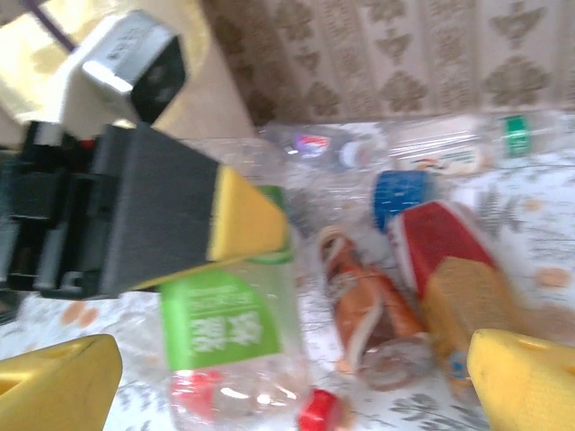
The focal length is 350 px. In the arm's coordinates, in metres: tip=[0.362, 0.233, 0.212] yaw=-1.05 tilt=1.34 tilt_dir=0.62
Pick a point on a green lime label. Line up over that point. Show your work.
Green lime label: at (218, 321)
Spot straight below the gripper: below the picture
Offset right in the picture ≈ -0.038 m
Offset up in the picture ≈ 0.030 m
Picture right, in the arm's axes = (cos(yaw), sin(yaw)) = (cos(-1.05), sin(-1.05)) = (0.498, -0.867)
Picture up, in the arm's axes = (-sin(yaw), cos(yaw)) = (0.867, 0.498)
Move = offset right * picture right + offset up * picture up = -0.038 * (0.498, -0.867) + 0.030 * (0.867, 0.498) = (0.007, 0.048) m
Target = tip + move = (0.362, 0.233) + (0.007, 0.048) = (0.369, 0.281) m
Distance to move = sqrt(0.007^2 + 0.048^2) = 0.049 m
Lined up already (within 0.02 m)? 0.049 >= 0.02, so no
